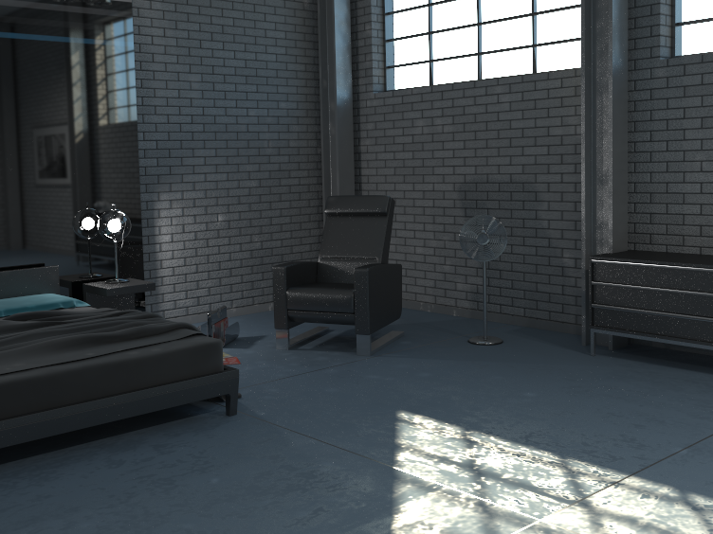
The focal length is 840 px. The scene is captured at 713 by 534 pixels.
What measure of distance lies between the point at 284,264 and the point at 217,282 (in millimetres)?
1428

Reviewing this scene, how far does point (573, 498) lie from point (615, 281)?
2526 millimetres

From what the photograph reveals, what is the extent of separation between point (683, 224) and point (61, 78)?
4.58 metres

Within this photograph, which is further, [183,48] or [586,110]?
[183,48]

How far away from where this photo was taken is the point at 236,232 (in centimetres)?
752

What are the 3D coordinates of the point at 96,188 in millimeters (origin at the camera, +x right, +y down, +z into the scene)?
(-2019, -605, 6396)

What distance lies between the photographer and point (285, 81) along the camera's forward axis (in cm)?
777

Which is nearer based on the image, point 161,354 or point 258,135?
point 161,354

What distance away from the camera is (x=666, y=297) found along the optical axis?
214 inches

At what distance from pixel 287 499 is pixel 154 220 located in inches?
157

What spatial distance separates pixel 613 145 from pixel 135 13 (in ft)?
12.6

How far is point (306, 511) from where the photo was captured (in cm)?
334

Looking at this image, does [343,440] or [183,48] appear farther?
[183,48]

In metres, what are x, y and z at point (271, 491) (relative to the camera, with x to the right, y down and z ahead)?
(-0.36, 0.94, 3.54)

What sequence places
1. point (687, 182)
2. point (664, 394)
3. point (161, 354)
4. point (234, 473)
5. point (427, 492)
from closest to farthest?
1. point (427, 492)
2. point (234, 473)
3. point (161, 354)
4. point (664, 394)
5. point (687, 182)

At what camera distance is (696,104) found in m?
5.69

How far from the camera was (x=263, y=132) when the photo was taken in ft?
25.1

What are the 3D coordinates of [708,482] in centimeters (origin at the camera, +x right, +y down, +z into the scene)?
(145, 89, 361)

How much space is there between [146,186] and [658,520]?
488cm

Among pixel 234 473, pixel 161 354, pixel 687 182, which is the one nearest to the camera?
pixel 234 473

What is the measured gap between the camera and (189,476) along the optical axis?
146 inches

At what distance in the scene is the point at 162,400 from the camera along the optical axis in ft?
14.0

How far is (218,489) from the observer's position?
3564mm
